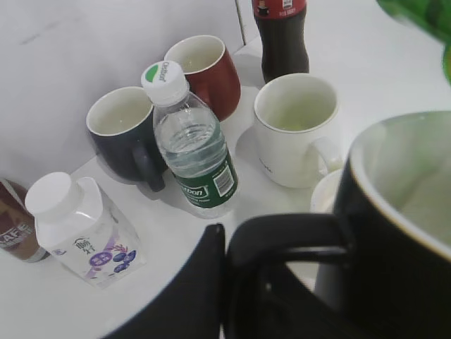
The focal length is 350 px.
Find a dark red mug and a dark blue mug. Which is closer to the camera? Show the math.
Dark red mug: at (205, 70), depth ≈ 39.9 cm
Dark blue mug: at (123, 135), depth ≈ 35.6 cm
Compare the depths: 35.6 < 39.9
Closer: dark blue mug
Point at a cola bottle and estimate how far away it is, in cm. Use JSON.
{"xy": [282, 36], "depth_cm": 40.0}
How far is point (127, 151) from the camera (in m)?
0.362
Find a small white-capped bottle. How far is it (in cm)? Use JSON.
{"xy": [78, 226], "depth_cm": 28.0}
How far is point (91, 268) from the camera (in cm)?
31.4
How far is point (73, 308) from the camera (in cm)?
33.8
